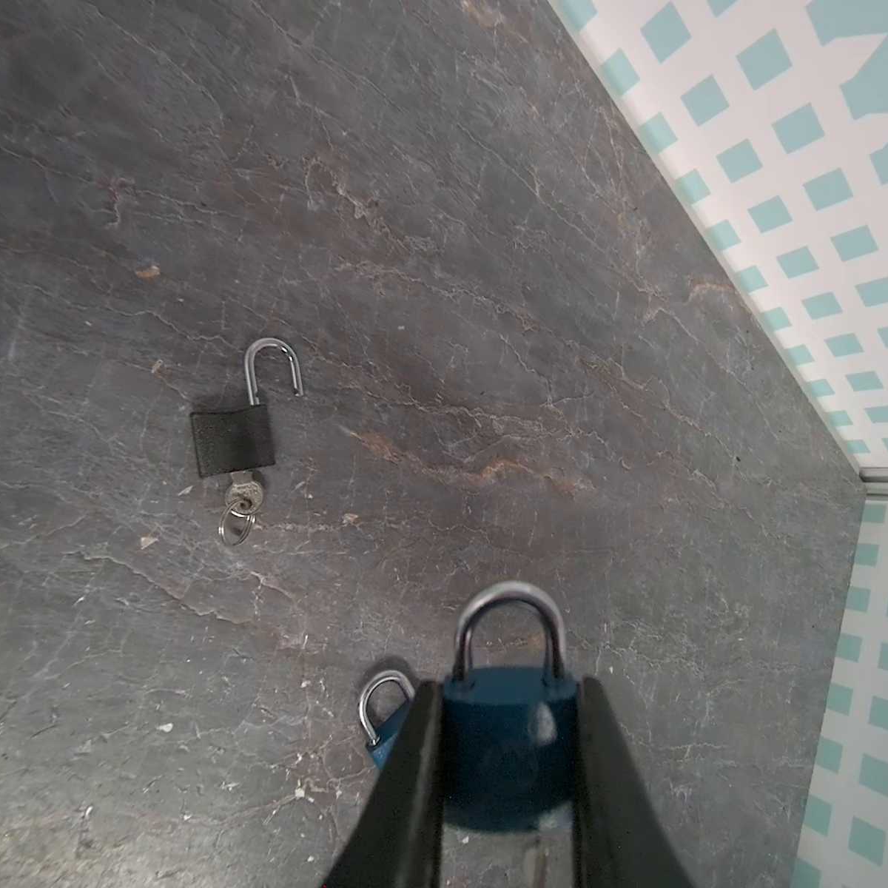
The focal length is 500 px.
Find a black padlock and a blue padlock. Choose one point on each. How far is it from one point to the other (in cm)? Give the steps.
Black padlock: at (233, 436), depth ≈ 22.7 cm
Blue padlock: at (509, 707), depth ≈ 8.2 cm
Gap across the image ≈ 13.0 cm
Depth gap = 22.7 - 8.2 = 14.5 cm
Straight-line distance = sqrt(gap across the image^2 + depth gap^2) = sqrt(13.0^2 + 14.5^2) = 19.5 cm
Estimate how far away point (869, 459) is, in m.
0.68
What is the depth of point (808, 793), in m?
0.53
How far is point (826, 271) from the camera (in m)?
0.49
